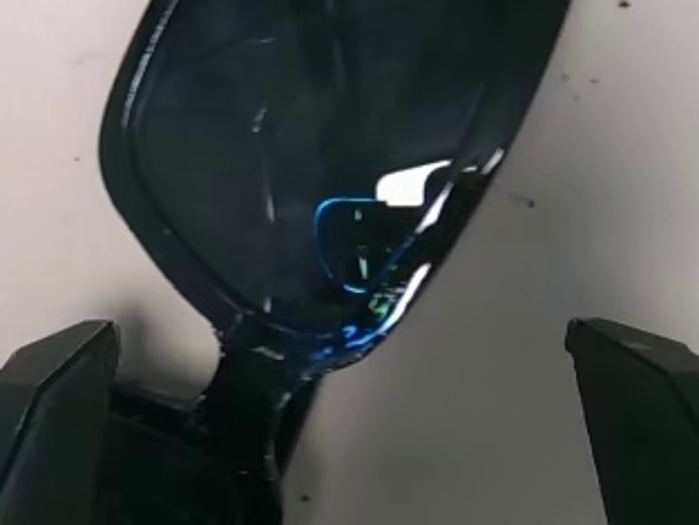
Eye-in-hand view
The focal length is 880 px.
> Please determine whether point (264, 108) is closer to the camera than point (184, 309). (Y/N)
Y
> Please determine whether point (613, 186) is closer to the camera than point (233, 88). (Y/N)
N
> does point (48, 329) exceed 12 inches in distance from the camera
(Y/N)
N
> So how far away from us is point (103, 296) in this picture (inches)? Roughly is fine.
approx. 5 inches
